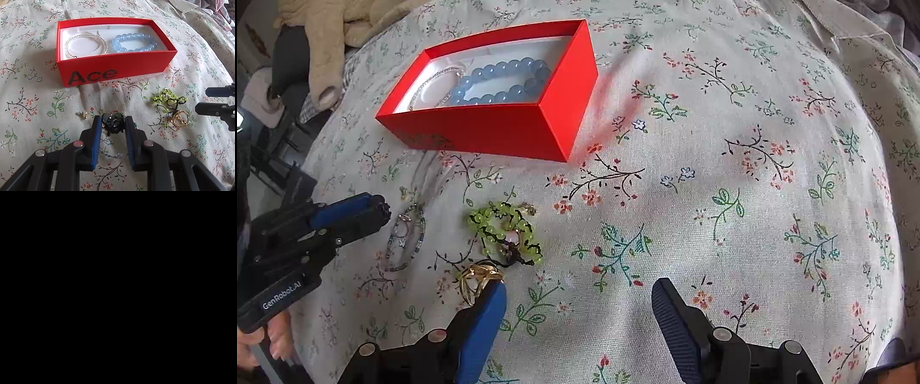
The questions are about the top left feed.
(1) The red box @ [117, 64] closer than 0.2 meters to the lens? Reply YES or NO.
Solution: YES
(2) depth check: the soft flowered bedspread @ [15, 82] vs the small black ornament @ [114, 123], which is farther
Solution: The soft flowered bedspread
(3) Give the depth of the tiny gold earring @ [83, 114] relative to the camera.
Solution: 0.165 meters
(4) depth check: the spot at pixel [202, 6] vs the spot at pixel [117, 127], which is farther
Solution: The spot at pixel [202, 6]
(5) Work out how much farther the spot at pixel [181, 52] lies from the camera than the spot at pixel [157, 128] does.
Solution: 0.103 meters
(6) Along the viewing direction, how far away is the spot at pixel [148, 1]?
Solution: 0.395 meters
